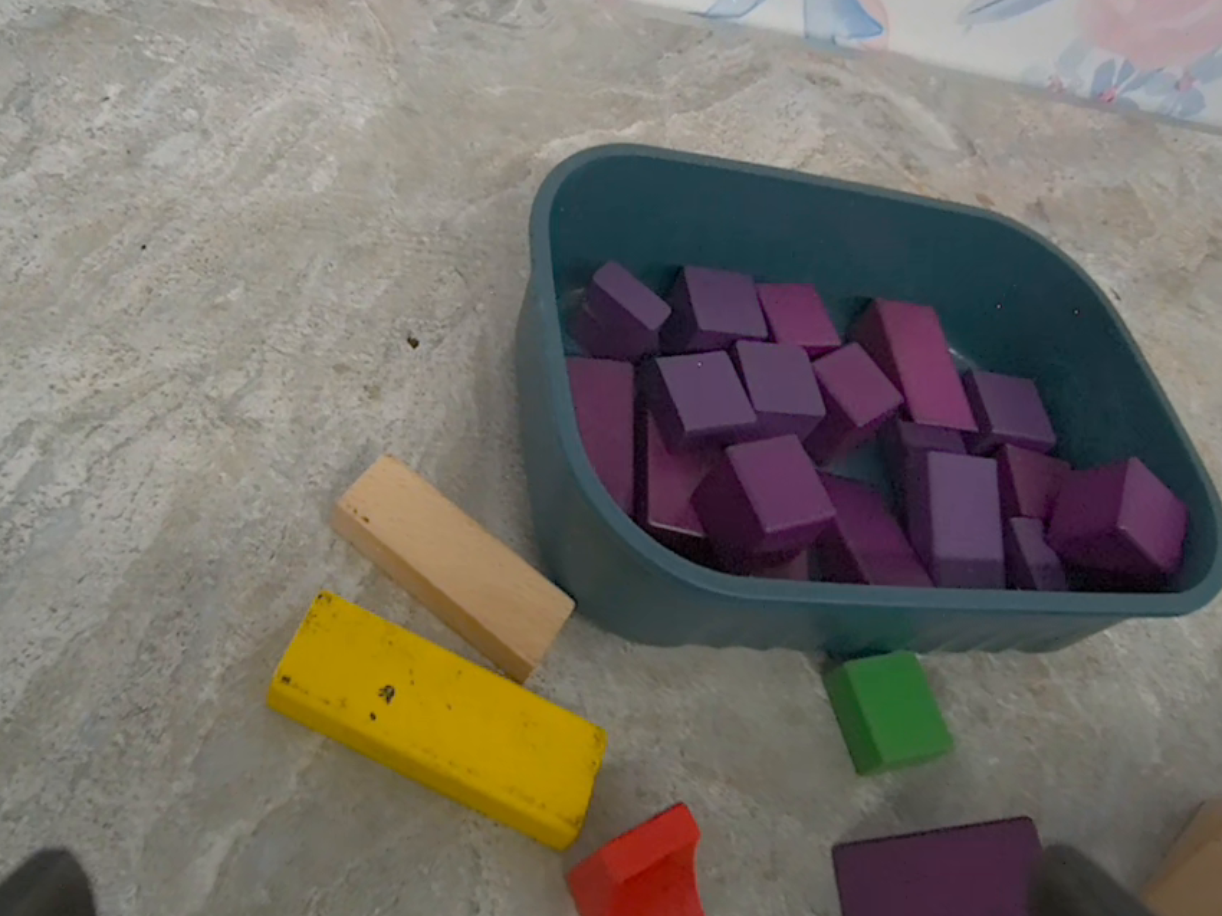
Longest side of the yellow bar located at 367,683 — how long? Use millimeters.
about 89 mm
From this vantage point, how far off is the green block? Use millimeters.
about 301 mm
